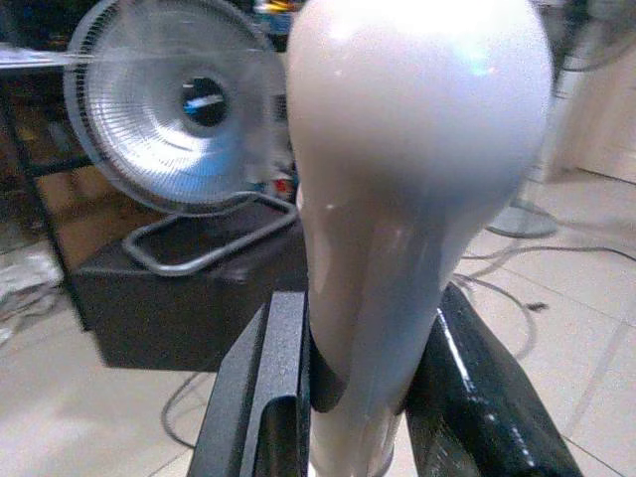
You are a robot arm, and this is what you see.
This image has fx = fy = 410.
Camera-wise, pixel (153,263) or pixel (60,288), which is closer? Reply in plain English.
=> Comparing how far pixel (153,263) and pixel (60,288) are from the camera, the nearer is pixel (153,263).
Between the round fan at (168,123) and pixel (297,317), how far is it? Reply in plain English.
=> From pixel (297,317) to the round fan at (168,123) it is 760 millimetres.
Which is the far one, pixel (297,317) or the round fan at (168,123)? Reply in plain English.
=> Looking at pixel (297,317) and the round fan at (168,123), the one further back is the round fan at (168,123).
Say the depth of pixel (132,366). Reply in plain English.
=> The distance from the camera to pixel (132,366) is 931 millimetres.
